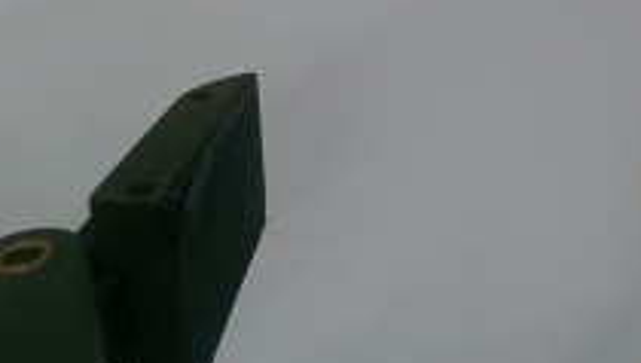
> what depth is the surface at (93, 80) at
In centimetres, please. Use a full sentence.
The surface at (93, 80) appears at a camera distance of 24.5 centimeters.
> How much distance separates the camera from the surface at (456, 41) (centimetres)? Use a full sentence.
The surface at (456, 41) lies at roughly 26.1 centimeters from the camera.
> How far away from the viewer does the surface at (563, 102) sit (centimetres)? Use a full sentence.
Relative to the camera, the surface at (563, 102) sits at a depth of 25.3 centimeters.
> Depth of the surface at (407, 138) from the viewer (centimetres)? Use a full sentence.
The scene depth at the surface at (407, 138) is 24.3 centimeters.
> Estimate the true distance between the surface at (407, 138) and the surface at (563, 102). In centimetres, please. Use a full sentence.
The vector from the surface at (407, 138) to the surface at (563, 102) has a length of 6.6 centimeters.
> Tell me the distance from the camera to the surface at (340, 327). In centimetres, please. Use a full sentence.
The range from the camera to the surface at (340, 327) is 21.7 centimeters.
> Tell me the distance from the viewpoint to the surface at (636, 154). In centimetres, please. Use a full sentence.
The range from the camera to the surface at (636, 154) is 24.6 centimeters.
